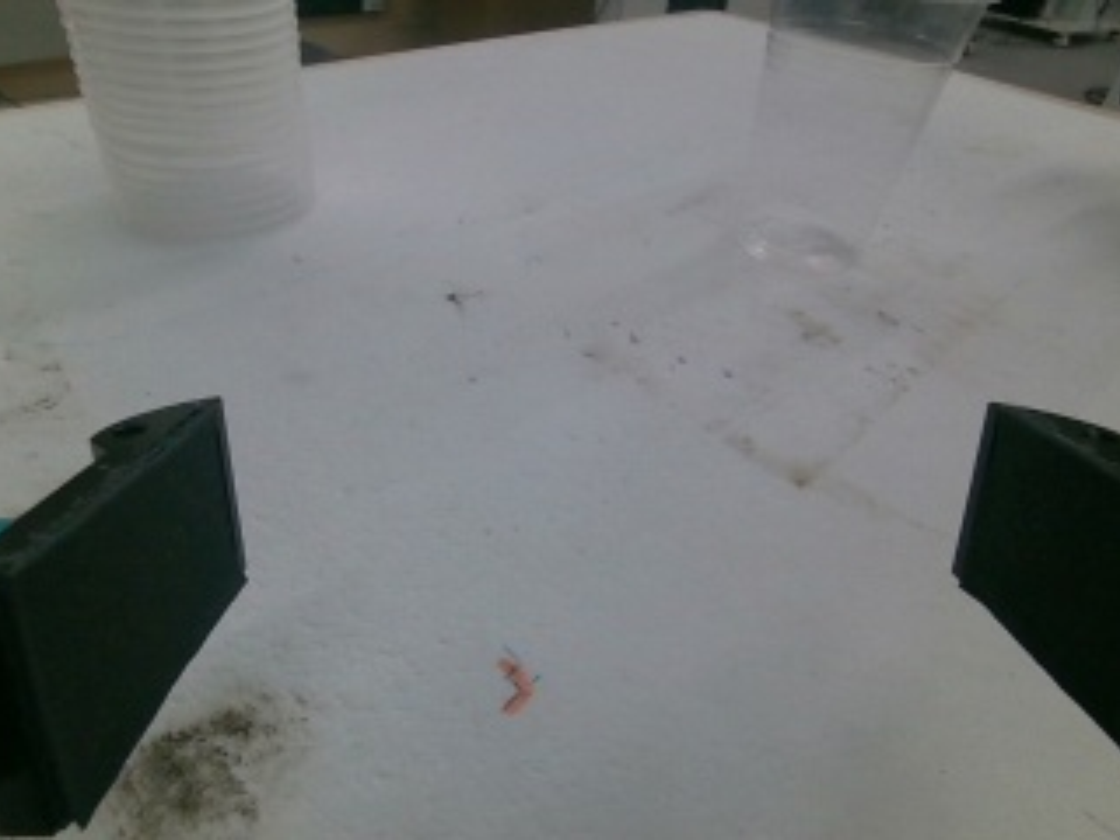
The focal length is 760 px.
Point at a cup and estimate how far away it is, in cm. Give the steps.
Position in the image: (859, 54)
Opposite edges: (757, 106), (914, 139)
Apparent size = √((914 - 757)² + (139 - 106)²) = 160 px
Actual size ≈ 5.4 cm
Depth = focal length × actual size / apparent size = 760 × 5.4 / 160 = 25.6 cm
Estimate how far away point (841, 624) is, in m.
0.158
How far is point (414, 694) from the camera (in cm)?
13.8
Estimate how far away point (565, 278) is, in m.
0.264
